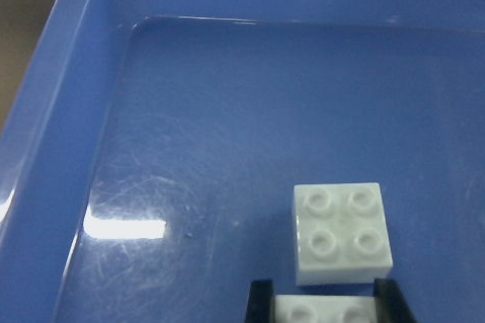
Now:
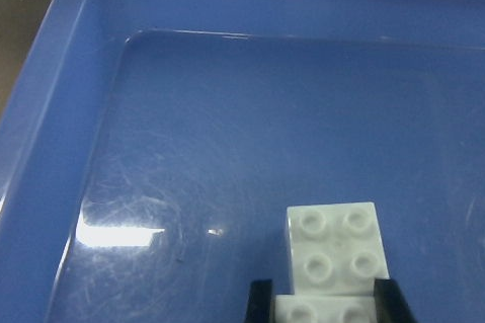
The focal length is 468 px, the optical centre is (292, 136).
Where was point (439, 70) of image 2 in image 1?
[441, 53]
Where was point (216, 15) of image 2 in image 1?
[220, 1]
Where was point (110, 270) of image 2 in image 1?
[121, 245]
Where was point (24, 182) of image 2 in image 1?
[38, 160]
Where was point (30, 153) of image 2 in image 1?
[44, 132]
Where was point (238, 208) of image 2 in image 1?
[244, 186]
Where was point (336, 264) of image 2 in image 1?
[340, 240]
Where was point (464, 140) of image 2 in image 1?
[464, 120]
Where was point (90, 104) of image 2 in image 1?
[99, 88]
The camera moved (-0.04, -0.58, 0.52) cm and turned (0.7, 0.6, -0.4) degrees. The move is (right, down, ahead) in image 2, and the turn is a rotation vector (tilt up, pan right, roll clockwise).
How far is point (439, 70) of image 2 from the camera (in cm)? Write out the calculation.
Match in image 1: (441, 53)
Lens distortion: small
Corrected for the turn = (441, 53) rotated by (-0.7, -0.6, 0.4) degrees = (436, 60)
Shift in y = 60 - 70 = -10 px
Pixels from centre = 60 - 136 = -76 px
Depth = (focal length · move down - pixels from centre · move ahead) / shift = (468 · (-0.58) - (-76) · 0.52) / (-10) = (-271.44 - (-39.52)) / (-10) = -231.92 / (-10) = 23.2 cm
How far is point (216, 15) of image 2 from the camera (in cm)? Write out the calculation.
Match in image 1: (220, 1)
Lens distortion: small
Corrected for the turn = (220, 1) rotated by (-0.7, -0.6, 0.4) degrees = (216, 6)
Shift in y = 6 - 15 = -9 px, too small to triangulate
Depth ≈ 23.3 cm
